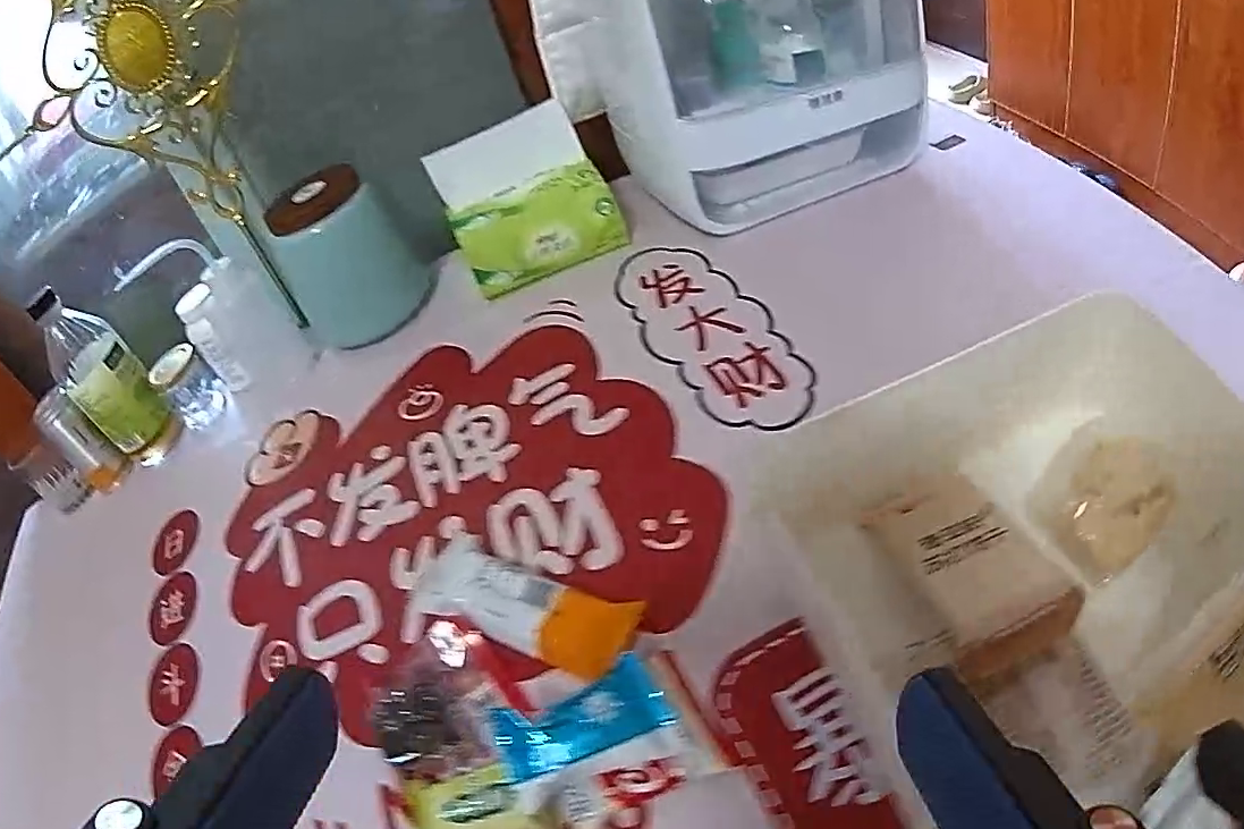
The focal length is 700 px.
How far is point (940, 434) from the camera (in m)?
0.321
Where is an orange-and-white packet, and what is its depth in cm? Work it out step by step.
Location: (546, 606)
Edge pixels: (510, 647), (538, 574)
Size in pixels = sqrt((538 - 510)^2 + (647 - 574)^2) = 78 px
Real size: about 4.1 cm
Distance = focal length * real size / size in pixels = 700 * 4.1 / 78 = 36.8 cm
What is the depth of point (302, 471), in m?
0.490
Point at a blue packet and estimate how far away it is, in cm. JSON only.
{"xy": [601, 719], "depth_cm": 28.5}
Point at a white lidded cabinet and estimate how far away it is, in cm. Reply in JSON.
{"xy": [751, 41], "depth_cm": 41.7}
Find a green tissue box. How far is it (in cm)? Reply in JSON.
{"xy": [527, 221], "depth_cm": 51.5}
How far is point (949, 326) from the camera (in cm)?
41.7
